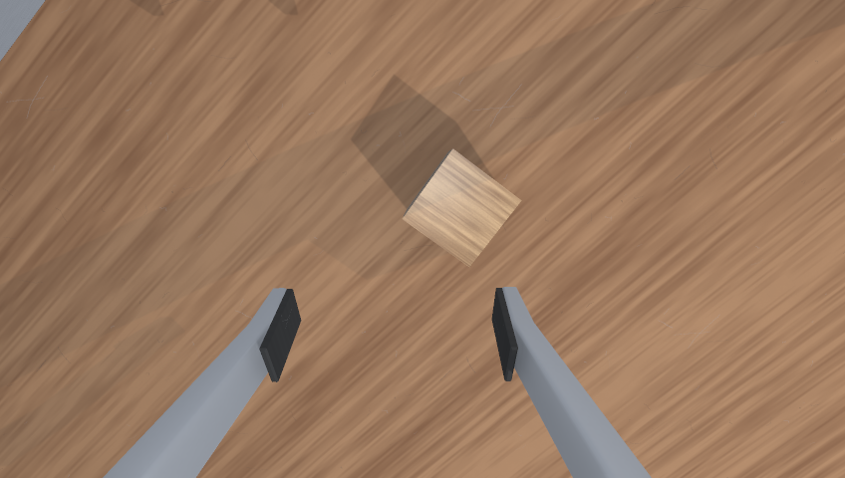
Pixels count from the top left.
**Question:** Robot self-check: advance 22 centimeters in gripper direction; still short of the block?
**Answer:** No

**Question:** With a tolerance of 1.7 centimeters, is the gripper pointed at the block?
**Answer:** No

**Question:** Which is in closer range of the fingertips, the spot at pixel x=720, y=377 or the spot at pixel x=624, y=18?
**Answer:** spot at pixel x=624, y=18

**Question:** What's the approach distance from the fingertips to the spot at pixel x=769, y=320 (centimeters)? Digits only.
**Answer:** 10.2

